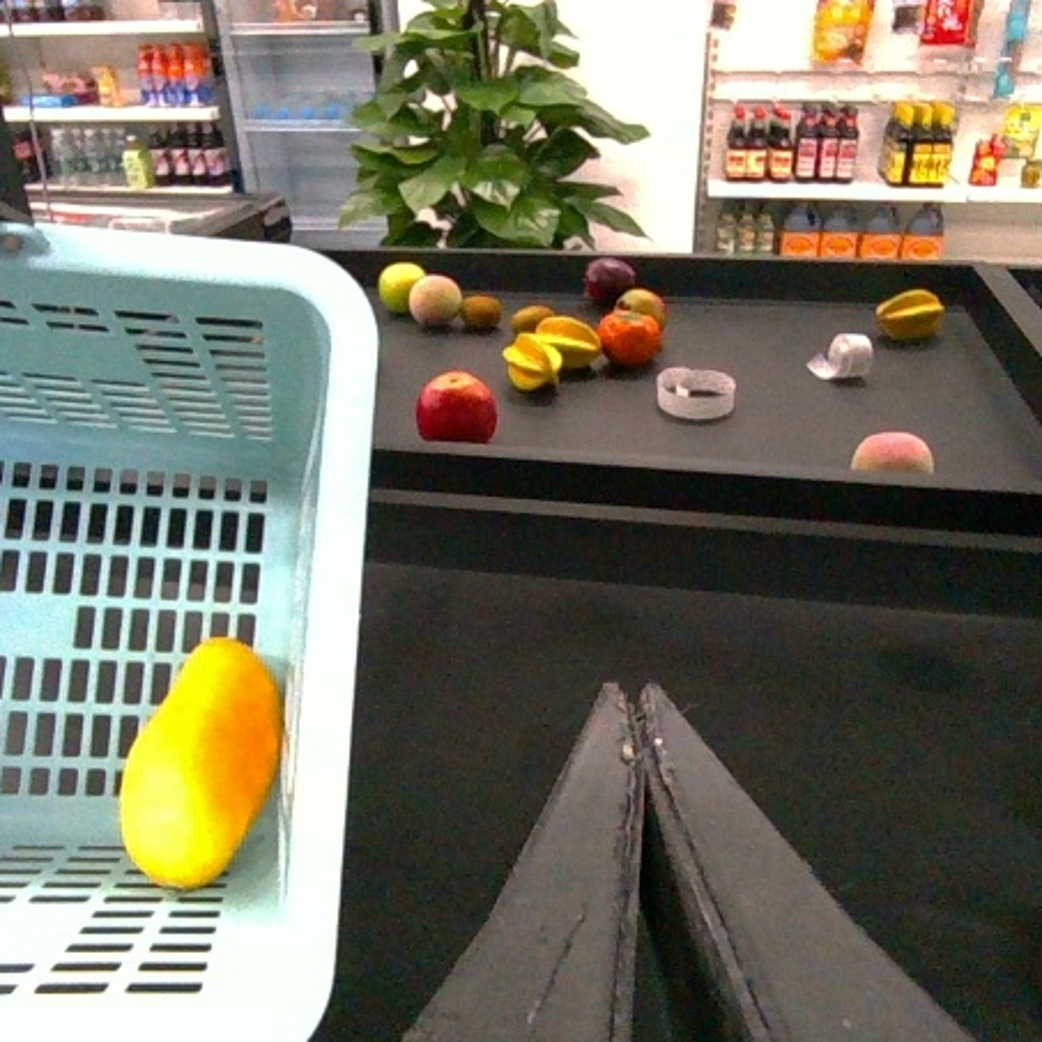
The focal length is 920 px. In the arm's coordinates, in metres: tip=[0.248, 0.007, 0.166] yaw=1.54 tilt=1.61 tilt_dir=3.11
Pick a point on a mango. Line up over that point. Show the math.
Mango: at (203, 762)
Going straight down, the gripper lands: below the picture
Offset right in the picture ≈ -0.160 m
Offset up in the picture ≈ 0.217 m
Picture right, in the arm's axes = (cos(yaw), sin(yaw)) = (cos(1.54), sin(1.54)) = (0.031, 1.000)
Picture up, in the arm's axes = (-sin(yaw), cos(yaw)) = (-1.000, 0.031)
Move = offset right × picture right + offset up × picture up = -0.160 × (0.031, 1.000) + 0.217 × (-1.000, 0.031) = (-0.222, -0.153) m
New position = tip + move = (0.248, 0.007) + (-0.222, -0.153) = (0.026, -0.146) m
Distance to move = √((-0.222)² + (-0.153)²) = 0.270 m
Lined up before the move (within 0.02 m)? 0.270 ≥ 0.02, so no
